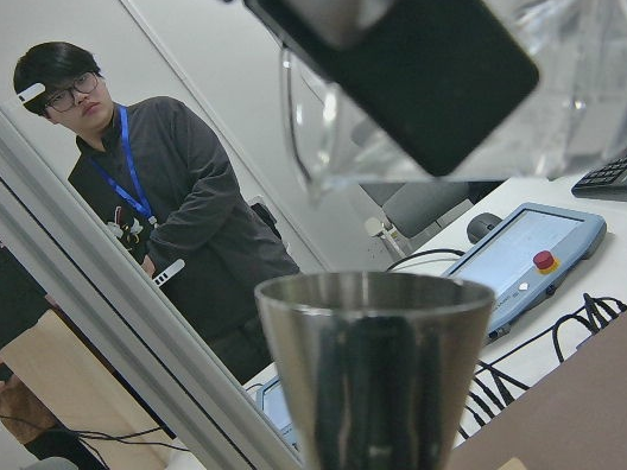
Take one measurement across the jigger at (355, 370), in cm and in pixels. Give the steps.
Physical size ≈ 7.8 cm
Opposite edges: (278, 370), (473, 370)
Size in pixels = 473 - 278 = 195 px
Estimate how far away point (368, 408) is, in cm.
20.5
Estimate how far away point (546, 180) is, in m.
1.134
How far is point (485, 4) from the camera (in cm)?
13.9
